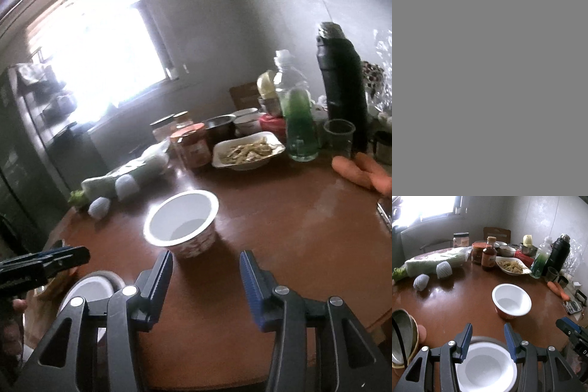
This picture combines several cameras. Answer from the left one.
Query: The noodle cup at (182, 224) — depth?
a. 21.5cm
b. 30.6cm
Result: b
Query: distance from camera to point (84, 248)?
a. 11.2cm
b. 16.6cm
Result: b
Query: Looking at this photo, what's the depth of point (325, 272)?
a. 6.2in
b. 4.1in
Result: a
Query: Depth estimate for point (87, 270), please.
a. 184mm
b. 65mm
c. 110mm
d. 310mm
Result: d
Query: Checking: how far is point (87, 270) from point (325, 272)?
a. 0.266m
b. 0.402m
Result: b
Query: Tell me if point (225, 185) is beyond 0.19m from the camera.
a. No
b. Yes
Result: b
